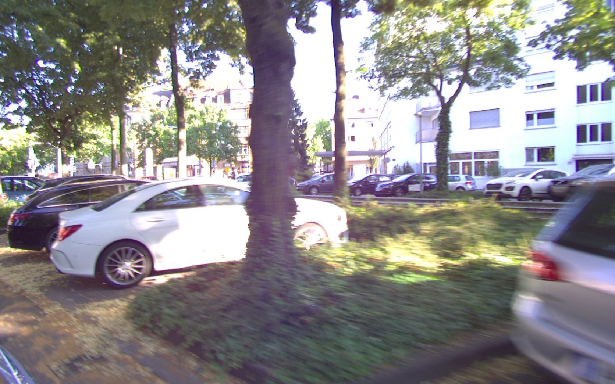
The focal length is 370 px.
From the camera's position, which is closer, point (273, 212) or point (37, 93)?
point (273, 212)

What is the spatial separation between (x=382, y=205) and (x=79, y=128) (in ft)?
68.7

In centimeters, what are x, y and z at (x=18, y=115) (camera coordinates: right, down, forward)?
(-1778, -459, 2194)

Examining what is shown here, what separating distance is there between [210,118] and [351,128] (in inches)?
1117

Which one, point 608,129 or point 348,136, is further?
point 348,136

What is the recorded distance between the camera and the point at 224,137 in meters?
63.7

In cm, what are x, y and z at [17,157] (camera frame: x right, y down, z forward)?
(-4633, -529, 5735)

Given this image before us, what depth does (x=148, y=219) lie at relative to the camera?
4.97 metres

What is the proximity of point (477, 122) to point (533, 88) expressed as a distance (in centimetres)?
452

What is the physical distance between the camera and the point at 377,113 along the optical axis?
240 ft

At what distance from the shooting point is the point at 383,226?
6907mm

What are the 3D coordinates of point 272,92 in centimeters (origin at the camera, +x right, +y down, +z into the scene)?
(-33, -91, 340)

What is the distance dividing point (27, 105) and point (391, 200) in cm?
2309

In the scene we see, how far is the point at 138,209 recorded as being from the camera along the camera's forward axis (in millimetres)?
4977

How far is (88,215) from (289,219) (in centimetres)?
277

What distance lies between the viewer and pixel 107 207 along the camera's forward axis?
4932 millimetres

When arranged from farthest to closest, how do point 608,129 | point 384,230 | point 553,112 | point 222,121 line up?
point 222,121
point 553,112
point 608,129
point 384,230

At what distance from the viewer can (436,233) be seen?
534 cm

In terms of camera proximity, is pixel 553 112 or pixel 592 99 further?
pixel 553 112

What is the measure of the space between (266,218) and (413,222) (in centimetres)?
282

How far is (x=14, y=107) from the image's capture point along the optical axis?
22.1 meters

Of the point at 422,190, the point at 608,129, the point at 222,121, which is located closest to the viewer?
the point at 422,190

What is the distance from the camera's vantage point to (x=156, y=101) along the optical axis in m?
24.3
